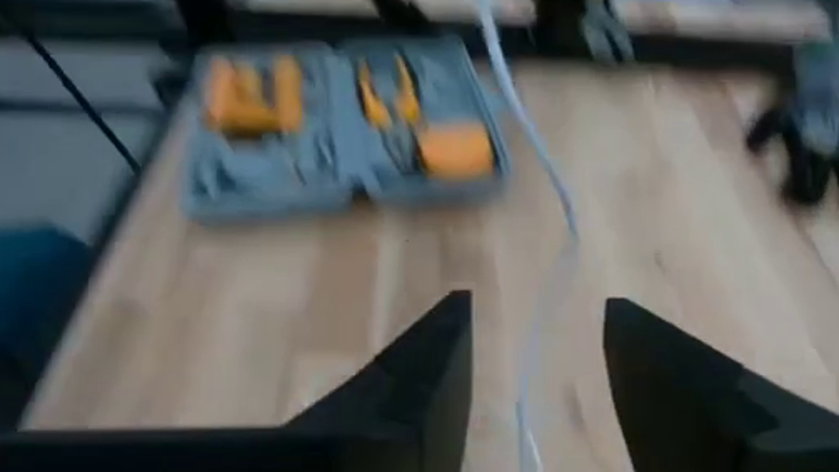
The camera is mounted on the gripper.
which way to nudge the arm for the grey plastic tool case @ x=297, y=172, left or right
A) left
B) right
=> A
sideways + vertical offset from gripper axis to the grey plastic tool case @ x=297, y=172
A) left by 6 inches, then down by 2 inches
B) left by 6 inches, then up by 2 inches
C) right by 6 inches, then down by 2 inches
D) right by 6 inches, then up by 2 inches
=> A
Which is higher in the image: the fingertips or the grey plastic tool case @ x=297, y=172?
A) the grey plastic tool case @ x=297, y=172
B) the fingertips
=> A
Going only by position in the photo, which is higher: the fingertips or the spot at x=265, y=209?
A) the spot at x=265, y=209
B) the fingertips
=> A
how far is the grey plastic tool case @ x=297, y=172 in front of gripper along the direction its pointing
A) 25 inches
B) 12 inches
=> B
